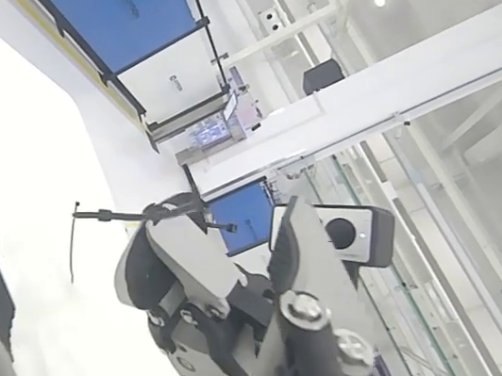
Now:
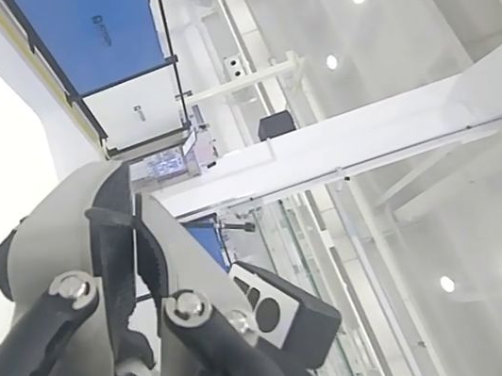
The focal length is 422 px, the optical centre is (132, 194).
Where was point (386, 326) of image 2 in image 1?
[463, 276]
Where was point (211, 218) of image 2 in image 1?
[261, 182]
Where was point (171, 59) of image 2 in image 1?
[202, 22]
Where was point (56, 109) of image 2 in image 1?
[91, 90]
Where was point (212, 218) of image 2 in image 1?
[262, 182]
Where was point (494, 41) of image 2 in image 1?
out of view
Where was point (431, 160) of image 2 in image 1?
out of view
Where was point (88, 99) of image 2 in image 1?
[122, 75]
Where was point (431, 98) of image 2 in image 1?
[498, 23]
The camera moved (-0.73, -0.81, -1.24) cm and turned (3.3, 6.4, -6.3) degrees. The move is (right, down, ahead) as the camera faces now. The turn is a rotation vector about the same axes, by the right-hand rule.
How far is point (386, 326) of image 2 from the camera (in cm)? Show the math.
In image 1: (463, 276)
Lens distortion: small
Corrected for the turn = (463, 276) rotated by (-3.3, -6.4, 6.3) degrees = (386, 326)
Disparity in x = 386 - 386 = 0 px, too small to triangulate
Estimated depth ~ 529.5 cm
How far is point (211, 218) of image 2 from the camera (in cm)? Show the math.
In image 1: (261, 182)
Lens distortion: small
Corrected for the turn = (261, 182) rotated by (-3.3, -6.4, 6.3) degrees = (210, 218)
Disparity in x = 210 - 211 = -1 px, too small to triangulate
Estimated depth ~ 422.3 cm
